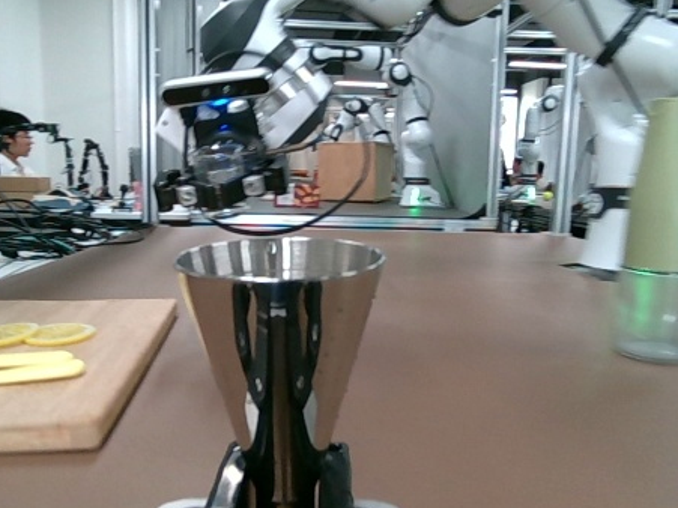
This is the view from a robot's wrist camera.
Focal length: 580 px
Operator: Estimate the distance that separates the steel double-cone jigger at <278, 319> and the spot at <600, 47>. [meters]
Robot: It's about 0.856 meters.
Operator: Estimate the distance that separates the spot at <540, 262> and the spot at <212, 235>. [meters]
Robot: It's about 0.813 meters.
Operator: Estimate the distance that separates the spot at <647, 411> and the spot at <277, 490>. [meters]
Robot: It's about 0.377 meters.
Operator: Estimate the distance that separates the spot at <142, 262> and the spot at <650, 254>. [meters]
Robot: It's about 0.812 meters.
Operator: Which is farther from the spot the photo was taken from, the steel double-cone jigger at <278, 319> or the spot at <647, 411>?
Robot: The spot at <647, 411> is farther.
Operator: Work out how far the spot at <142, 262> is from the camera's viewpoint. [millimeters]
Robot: About 1035 millimeters.
